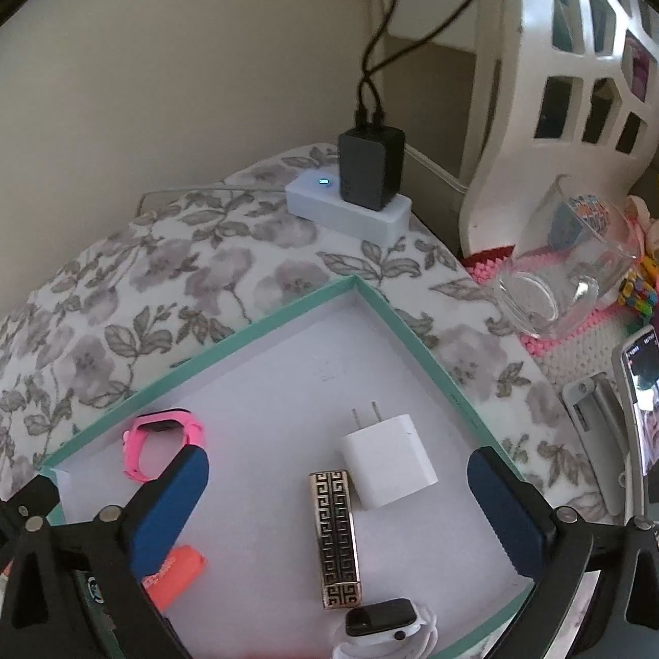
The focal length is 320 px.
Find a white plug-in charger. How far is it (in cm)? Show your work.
Position in the image: (385, 455)
Endpoints: (347, 468), (419, 436)
Apparent span = √((419 - 347)² + (468 - 436)²) = 79 px
True span ≈ 4.2 cm
Depth = focal length · true span / apparent span = 320 · 4.2 / 79 = 17.0 cm
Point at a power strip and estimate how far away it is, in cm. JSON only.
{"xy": [314, 194], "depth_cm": 26.2}
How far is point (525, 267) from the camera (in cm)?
20.7
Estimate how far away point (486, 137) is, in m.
0.23
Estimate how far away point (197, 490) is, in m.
0.09
